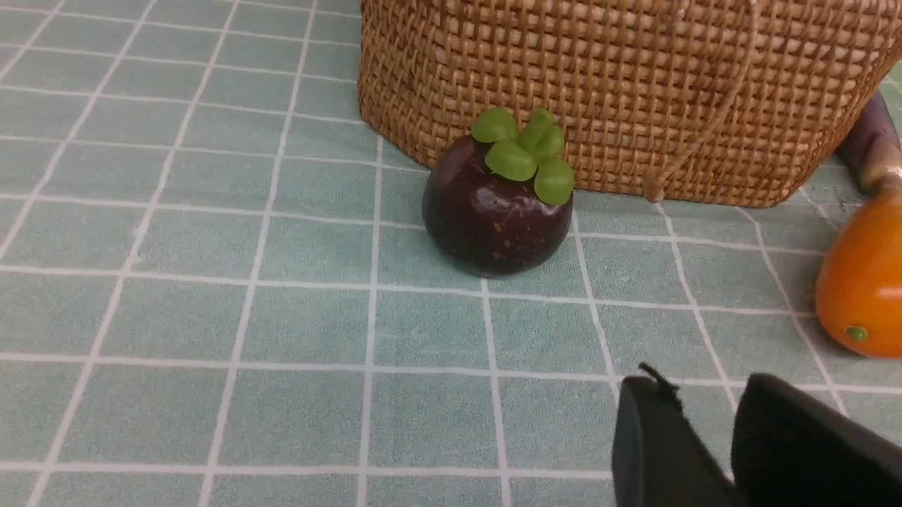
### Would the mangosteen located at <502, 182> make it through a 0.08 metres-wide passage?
Yes

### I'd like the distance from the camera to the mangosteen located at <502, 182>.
9.9 inches

